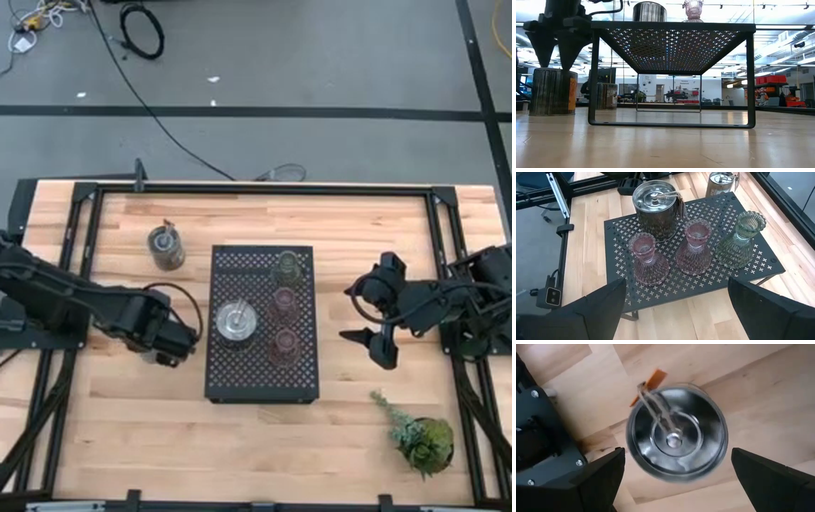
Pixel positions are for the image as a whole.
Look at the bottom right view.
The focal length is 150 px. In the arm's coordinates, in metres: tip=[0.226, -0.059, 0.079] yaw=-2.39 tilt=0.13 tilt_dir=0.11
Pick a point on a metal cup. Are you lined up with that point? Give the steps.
Metal cup: at (677, 439)
Spot straight below the gripper: (680, 452)
Gap right in the image ≈ -0.003 m
Gap up in the image ≈ 0.013 m
Image right, in the arm's axes = (cos(yaw), sin(yaw)) = (cos(-2.39), sin(-2.39)) = (-0.731, -0.683)
Image up, in the arm's axes = (-sin(yaw), cos(yaw)) = (0.683, -0.731)
Move = gap right * image right + gap up * image up = -0.003 * (-0.731, -0.683) + 0.013 * (0.683, -0.731) = (0.011, -0.007) m
Goal = tip + move = (0.226, -0.059) + (0.011, -0.007) = (0.237, -0.066) m
Distance to move = sqrt(0.011^2 + (-0.007)^2) = 0.013 m
Lined up (within 0.02 m)? 0.013 < 0.02, so yes
